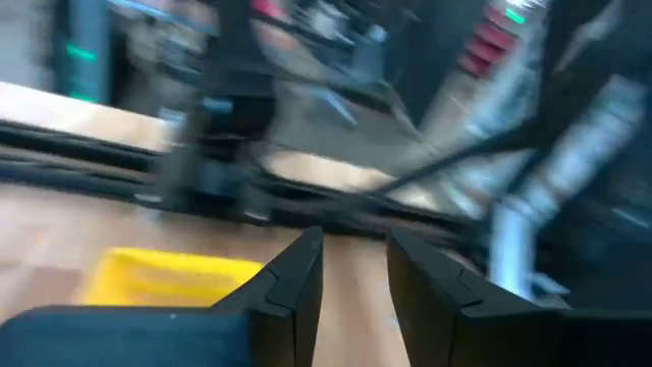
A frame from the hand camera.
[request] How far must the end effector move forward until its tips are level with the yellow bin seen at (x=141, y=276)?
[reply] Close to 107mm.
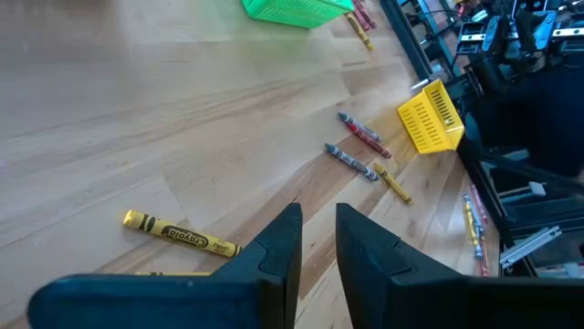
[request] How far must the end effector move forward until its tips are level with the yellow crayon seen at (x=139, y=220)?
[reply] Close to 48mm.
